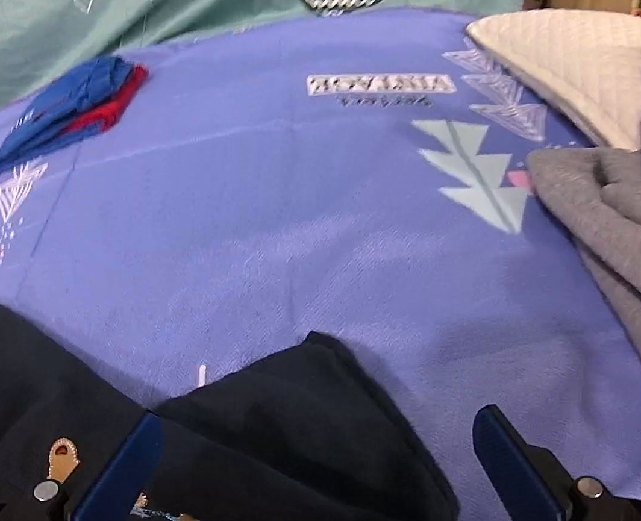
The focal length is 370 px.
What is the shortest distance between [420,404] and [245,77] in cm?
40.5

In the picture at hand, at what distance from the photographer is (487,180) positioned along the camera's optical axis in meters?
0.304

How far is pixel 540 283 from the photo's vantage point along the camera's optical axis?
0.222 metres

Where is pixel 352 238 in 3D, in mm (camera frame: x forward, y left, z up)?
(256, -22, 16)

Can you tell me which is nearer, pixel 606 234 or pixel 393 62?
pixel 606 234

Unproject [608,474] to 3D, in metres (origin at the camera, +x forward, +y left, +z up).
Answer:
(0.125, -0.152, -0.105)

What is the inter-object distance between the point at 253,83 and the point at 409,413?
389 millimetres

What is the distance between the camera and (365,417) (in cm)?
14.0

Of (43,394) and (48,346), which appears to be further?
(48,346)

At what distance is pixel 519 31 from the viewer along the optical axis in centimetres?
37.3

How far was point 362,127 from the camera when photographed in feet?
1.140

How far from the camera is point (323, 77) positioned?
1.327 feet

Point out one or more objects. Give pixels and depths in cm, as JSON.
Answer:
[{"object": "white pillow", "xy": [567, 61], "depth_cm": 30.0}, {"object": "grey garment", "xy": [609, 231], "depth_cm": 20.2}, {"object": "purple bedsheet", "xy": [265, 214], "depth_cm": 27.6}]

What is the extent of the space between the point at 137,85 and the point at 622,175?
1.814 ft

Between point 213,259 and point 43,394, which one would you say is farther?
point 213,259

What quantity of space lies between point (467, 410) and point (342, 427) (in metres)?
0.075

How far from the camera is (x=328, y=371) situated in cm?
16.1

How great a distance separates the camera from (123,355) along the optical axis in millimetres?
203
